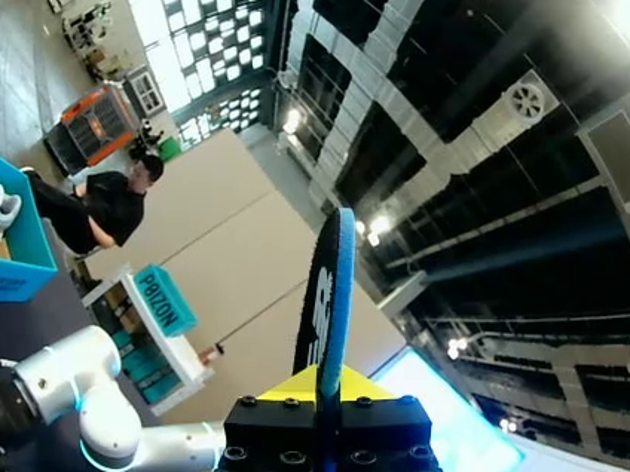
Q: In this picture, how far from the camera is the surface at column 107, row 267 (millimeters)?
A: 1991 mm
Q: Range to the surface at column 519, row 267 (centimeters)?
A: 471.3 cm
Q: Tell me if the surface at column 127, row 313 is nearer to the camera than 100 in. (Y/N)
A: Y
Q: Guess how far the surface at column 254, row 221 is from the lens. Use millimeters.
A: 2330 mm
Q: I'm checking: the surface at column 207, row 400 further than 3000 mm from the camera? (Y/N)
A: N
